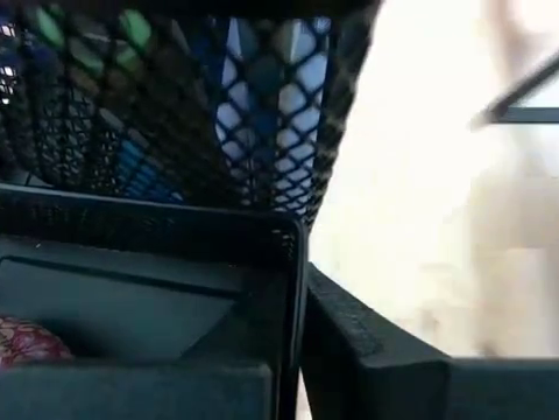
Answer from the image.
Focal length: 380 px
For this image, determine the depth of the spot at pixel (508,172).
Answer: Close to 10.0 in.
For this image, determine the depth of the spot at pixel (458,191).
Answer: Close to 9.8 in.
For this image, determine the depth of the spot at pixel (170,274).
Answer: Close to 5.1 in.
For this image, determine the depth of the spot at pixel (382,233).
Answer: Close to 9.5 in.
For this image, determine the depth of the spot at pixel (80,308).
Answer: Close to 5.1 in.
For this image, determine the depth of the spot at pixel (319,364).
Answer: Close to 3.0 in.
